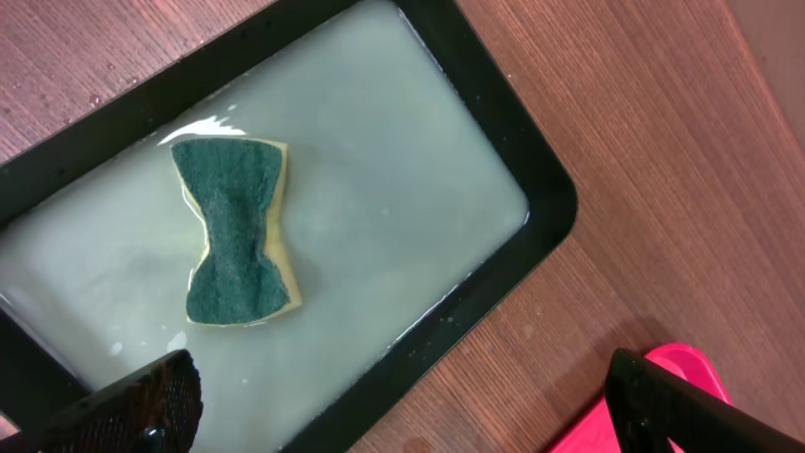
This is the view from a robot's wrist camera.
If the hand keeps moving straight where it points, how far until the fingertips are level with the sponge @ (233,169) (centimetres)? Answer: 11.1 cm
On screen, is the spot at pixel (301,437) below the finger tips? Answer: Yes
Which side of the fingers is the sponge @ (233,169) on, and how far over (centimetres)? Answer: Left by 7.8 cm
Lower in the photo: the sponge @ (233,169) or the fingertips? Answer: The fingertips
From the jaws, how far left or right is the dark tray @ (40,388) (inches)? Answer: Left by 6.2 in
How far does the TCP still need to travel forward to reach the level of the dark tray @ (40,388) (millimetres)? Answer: 56 mm
